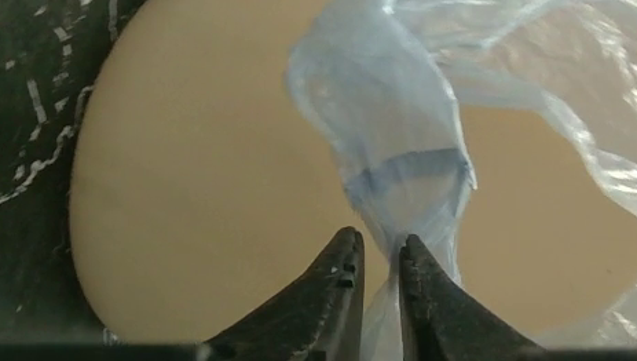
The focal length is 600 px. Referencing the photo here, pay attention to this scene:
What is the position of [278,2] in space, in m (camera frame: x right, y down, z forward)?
(-0.015, -0.070, 0.236)

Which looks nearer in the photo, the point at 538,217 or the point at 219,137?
the point at 538,217

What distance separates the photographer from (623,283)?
178 millimetres

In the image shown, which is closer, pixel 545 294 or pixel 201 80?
pixel 545 294

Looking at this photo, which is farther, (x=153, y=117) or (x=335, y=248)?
(x=153, y=117)

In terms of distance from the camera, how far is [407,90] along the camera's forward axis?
0.16m

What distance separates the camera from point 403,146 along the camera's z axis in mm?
155

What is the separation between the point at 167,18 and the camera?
0.800 feet

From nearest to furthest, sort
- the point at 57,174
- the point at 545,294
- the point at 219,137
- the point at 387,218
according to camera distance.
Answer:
the point at 387,218, the point at 545,294, the point at 219,137, the point at 57,174

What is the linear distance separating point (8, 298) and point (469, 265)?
0.551 ft

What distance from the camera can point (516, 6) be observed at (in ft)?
0.61

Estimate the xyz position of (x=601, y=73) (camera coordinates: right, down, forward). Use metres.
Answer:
(0.098, -0.037, 0.196)

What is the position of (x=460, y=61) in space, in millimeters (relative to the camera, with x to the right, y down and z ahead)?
(45, -38, 183)

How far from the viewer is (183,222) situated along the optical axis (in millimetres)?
223

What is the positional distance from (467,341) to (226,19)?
0.613 ft

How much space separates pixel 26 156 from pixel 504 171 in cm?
16.7

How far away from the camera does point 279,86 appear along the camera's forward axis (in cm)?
21.6

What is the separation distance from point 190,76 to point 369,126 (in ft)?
0.31

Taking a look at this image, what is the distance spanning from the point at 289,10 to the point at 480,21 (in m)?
0.08

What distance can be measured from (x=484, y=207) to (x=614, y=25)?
0.262 ft

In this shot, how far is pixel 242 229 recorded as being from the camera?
0.704ft

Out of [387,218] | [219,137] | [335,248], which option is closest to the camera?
[335,248]

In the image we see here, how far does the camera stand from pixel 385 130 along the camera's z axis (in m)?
0.16
